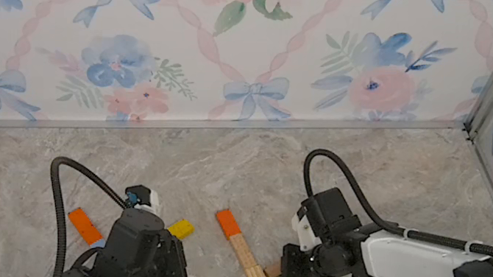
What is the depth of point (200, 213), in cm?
108.8
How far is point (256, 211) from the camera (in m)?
1.09
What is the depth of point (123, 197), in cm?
77.1
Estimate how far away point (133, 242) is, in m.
0.66
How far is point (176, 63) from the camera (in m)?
1.15
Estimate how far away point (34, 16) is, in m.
1.07
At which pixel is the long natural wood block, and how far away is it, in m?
(249, 263), 1.003 m
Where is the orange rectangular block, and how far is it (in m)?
(230, 226), 1.059 m
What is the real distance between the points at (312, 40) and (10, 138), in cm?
67.6
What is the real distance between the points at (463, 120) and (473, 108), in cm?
4.2
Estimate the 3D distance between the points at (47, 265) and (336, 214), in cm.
52.4
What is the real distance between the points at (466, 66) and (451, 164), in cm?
20.8
